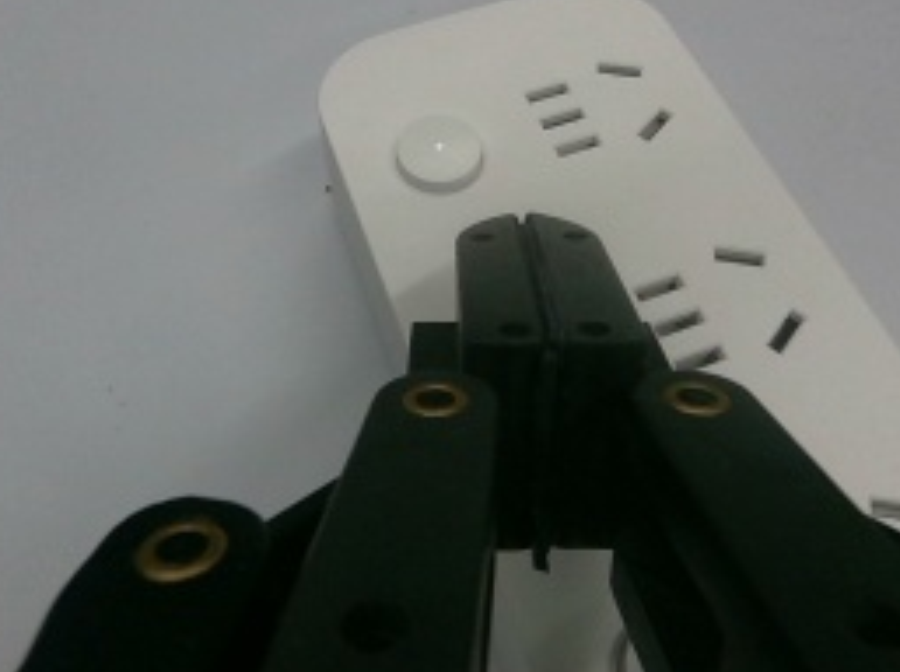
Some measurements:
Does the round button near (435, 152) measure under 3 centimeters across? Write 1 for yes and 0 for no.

1

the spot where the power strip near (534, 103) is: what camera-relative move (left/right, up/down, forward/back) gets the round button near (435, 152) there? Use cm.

1.7 centimeters right, 1.1 centimeters up and 0.9 centimeters forward

